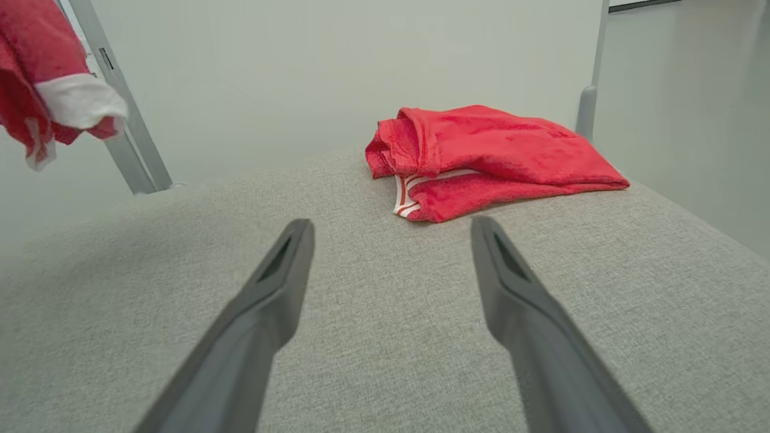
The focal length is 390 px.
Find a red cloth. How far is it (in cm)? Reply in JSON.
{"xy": [496, 156], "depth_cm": 33.9}
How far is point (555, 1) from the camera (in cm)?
81.7
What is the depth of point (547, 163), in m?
0.360
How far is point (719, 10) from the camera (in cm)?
284.0
